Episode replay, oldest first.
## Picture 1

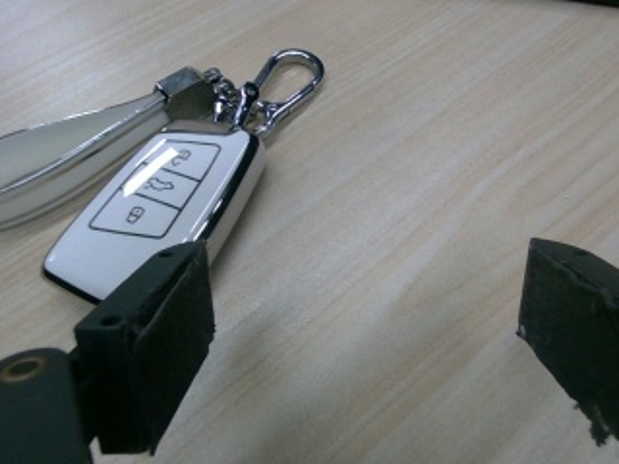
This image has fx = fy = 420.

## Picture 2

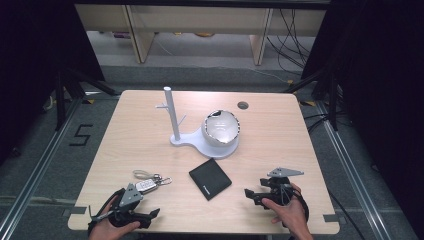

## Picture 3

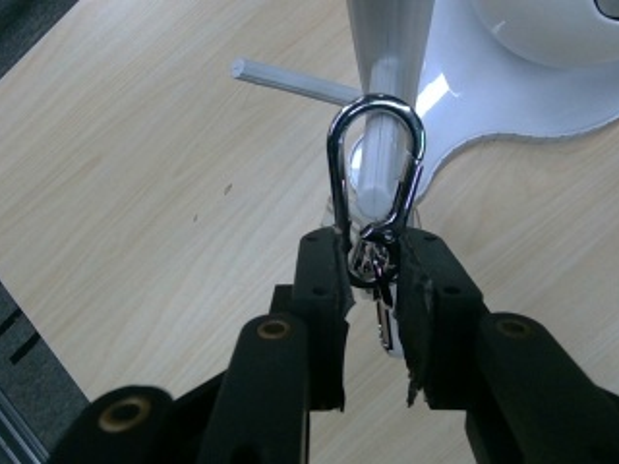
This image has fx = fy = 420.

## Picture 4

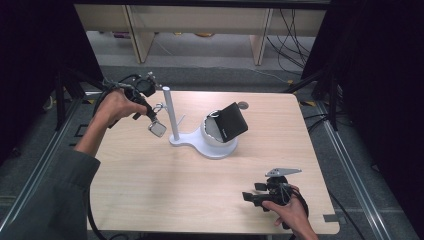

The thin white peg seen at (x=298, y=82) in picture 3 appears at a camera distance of 0.148m.
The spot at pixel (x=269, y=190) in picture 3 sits 0.314m from the camera.
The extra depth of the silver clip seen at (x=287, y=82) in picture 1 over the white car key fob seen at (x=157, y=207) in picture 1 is 0.038m.
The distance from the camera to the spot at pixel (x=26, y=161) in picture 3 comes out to 0.354m.
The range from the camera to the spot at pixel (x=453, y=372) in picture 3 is 0.077m.
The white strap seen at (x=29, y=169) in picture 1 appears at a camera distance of 0.135m.
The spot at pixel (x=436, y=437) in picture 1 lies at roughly 0.104m from the camera.
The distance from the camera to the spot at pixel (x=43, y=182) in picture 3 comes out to 0.350m.
